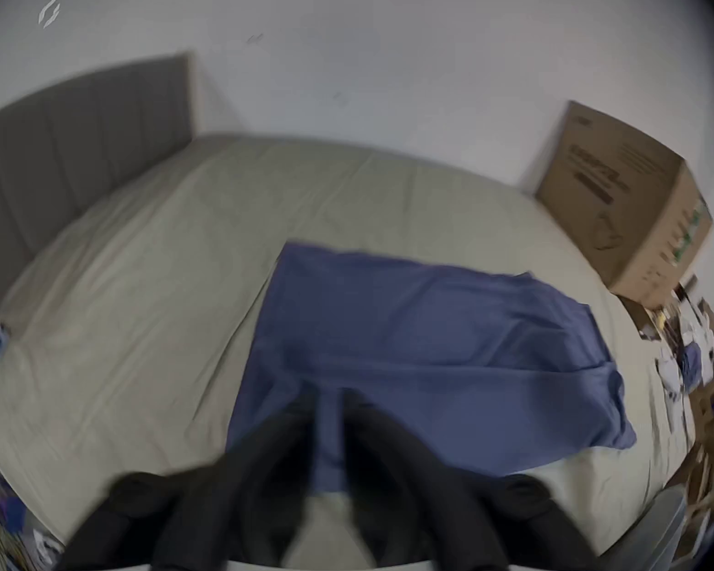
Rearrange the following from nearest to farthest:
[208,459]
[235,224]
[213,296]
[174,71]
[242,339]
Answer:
1. [208,459]
2. [242,339]
3. [213,296]
4. [235,224]
5. [174,71]

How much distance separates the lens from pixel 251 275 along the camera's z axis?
1.103 feet

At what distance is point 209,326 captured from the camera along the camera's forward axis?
27.0 centimetres

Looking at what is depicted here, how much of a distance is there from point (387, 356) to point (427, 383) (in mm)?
57

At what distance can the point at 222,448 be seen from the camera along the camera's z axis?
0.613 ft

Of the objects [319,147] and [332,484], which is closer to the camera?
[332,484]

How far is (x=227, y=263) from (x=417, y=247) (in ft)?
1.042

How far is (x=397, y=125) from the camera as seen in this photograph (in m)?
0.855

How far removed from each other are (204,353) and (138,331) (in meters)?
0.098

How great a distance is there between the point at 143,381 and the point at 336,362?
0.712ft

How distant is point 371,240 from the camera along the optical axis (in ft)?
1.452

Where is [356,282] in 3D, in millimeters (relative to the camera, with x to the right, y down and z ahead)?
(-1, -4, 366)

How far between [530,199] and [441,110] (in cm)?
50.0

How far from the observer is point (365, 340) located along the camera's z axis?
0.305 metres

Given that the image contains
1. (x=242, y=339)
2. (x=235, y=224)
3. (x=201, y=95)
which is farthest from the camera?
(x=201, y=95)

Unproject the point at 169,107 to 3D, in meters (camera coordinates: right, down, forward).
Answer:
(-0.617, -0.606, 0.581)

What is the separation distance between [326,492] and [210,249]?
35.7 centimetres

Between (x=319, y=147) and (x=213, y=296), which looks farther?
(x=319, y=147)

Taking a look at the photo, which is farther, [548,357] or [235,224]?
[235,224]

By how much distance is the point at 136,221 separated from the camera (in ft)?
1.199

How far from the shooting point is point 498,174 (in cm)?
96.6

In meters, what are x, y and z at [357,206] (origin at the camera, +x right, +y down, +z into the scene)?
(0.004, -0.161, 0.516)

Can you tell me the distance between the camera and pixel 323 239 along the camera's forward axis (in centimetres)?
42.0
